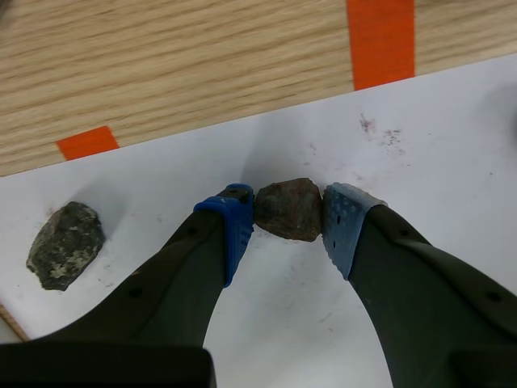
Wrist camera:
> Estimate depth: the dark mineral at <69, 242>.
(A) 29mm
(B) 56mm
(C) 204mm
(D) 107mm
(D) 107mm
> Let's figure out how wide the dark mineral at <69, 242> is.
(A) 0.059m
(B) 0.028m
(B) 0.028m
